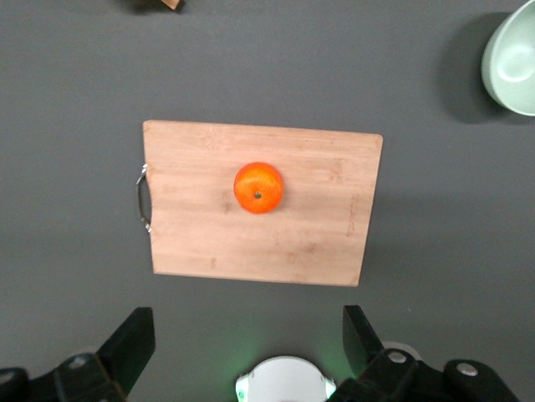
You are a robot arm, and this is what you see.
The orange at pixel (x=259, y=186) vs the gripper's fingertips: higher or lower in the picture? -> higher
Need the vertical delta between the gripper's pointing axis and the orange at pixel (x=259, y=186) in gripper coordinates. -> 0.063 metres up
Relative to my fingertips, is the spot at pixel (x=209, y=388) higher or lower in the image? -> lower
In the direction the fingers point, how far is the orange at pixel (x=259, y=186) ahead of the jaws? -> roughly 0.256 metres
